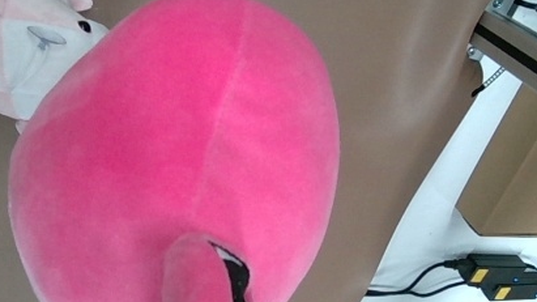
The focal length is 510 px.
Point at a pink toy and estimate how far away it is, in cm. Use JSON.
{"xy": [188, 135], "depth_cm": 16.2}
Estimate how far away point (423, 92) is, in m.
0.639
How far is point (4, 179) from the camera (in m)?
0.594
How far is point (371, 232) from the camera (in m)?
0.781
